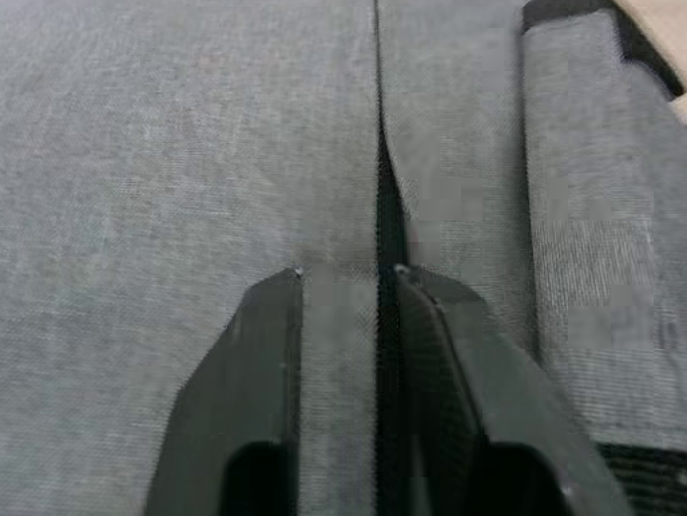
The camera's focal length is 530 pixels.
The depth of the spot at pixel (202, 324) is 0.099 meters.
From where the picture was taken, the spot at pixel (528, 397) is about 0.063 meters away.
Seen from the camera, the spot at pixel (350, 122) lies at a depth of 0.129 meters.
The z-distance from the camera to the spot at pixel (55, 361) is 0.093 meters.
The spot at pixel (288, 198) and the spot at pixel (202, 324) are 0.035 meters apart.
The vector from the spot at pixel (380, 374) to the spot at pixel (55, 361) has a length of 0.059 meters.
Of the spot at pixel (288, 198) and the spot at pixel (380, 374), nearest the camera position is the spot at pixel (380, 374).
